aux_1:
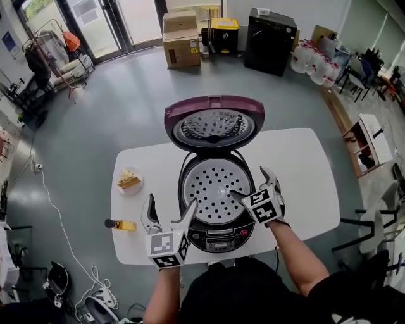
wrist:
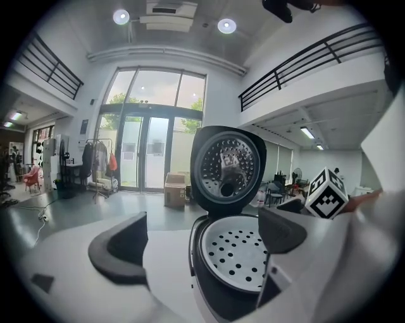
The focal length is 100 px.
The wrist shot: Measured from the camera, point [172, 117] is 2.7 meters away.
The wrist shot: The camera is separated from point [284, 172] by 4.2 meters.
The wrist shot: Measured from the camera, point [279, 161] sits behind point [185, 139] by 1.1 meters.
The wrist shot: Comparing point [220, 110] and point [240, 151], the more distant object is point [220, 110].
